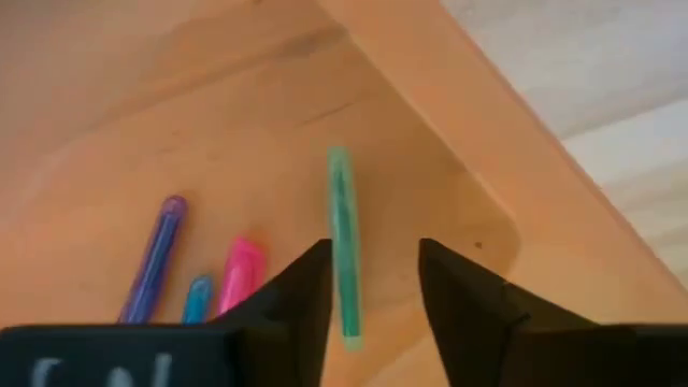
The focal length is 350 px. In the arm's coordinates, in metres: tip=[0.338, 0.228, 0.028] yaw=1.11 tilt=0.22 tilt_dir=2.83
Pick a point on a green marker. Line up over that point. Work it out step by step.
Green marker: pixel (343, 242)
Going straight down, the gripper lands at: (374, 230)
Offset right in the picture: about -0.013 m
Offset up in the picture: about -0.004 m
Picture right, in the arm's axes = (cos(yaw), sin(yaw)) = (cos(1.11), sin(1.11)) = (0.445, 0.896)
Picture up, in the arm's axes = (-sin(yaw), cos(yaw)) = (-0.896, 0.445)
Move = offset right * picture right + offset up * picture up = -0.013 * (0.445, 0.896) + (-0.004) * (-0.896, 0.445) = (-0.002, -0.013) m
Target = tip + move = (0.338, 0.228) + (-0.002, -0.013) = (0.336, 0.215) m
Distance to move = sqrt((-0.002)^2 + (-0.013)^2) = 0.013 m
Lined up before moving (within 0.02 m)? 0.013 < 0.02, so yes
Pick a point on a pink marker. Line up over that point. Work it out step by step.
Pink marker: pixel (241, 273)
Going straight down, the gripper lands at: (374, 230)
Offset right in the picture: about -0.056 m
Offset up in the picture: about -0.016 m
Picture right, in the arm's axes = (cos(yaw), sin(yaw)) = (cos(1.11), sin(1.11)) = (0.445, 0.896)
Picture up, in the arm's axes = (-sin(yaw), cos(yaw)) = (-0.896, 0.445)
Move = offset right * picture right + offset up * picture up = -0.056 * (0.445, 0.896) + (-0.016) * (-0.896, 0.445) = (-0.011, -0.057) m
Target = tip + move = (0.338, 0.228) + (-0.011, -0.057) = (0.327, 0.171) m
Distance to move = sqrt((-0.011)^2 + (-0.057)^2) = 0.058 m
Lined up before moving (within 0.02 m)? 0.058 >= 0.02, so no
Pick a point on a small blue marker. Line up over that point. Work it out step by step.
Small blue marker: pixel (198, 298)
Going straight down, the gripper lands at: (374, 230)
Offset right in the picture: about -0.077 m
Offset up in the picture: about -0.031 m
Picture right, in the arm's axes = (cos(yaw), sin(yaw)) = (cos(1.11), sin(1.11)) = (0.445, 0.896)
Picture up, in the arm's axes = (-sin(yaw), cos(yaw)) = (-0.896, 0.445)
Move = offset right * picture right + offset up * picture up = -0.077 * (0.445, 0.896) + (-0.031) * (-0.896, 0.445) = (-0.006, -0.083) m
Target = tip + move = (0.338, 0.228) + (-0.006, -0.083) = (0.332, 0.145) m
Distance to move = sqrt((-0.006)^2 + (-0.083)^2) = 0.083 m
Lined up before moving (within 0.02 m)? 0.083 >= 0.02, so no
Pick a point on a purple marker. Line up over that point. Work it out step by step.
Purple marker: pixel (158, 256)
Going straight down, the gripper lands at: (374, 230)
Offset right in the picture: about -0.091 m
Offset up in the picture: about -0.010 m
Picture right, in the arm's axes = (cos(yaw), sin(yaw)) = (cos(1.11), sin(1.11)) = (0.445, 0.896)
Picture up, in the arm's axes = (-sin(yaw), cos(yaw)) = (-0.896, 0.445)
Move = offset right * picture right + offset up * picture up = -0.091 * (0.445, 0.896) + (-0.010) * (-0.896, 0.445) = (-0.032, -0.086) m
Target = tip + move = (0.338, 0.228) + (-0.032, -0.086) = (0.306, 0.142) m
Distance to move = sqrt((-0.032)^2 + (-0.086)^2) = 0.092 m
Lined up before moving (within 0.02 m)? 0.092 >= 0.02, so no
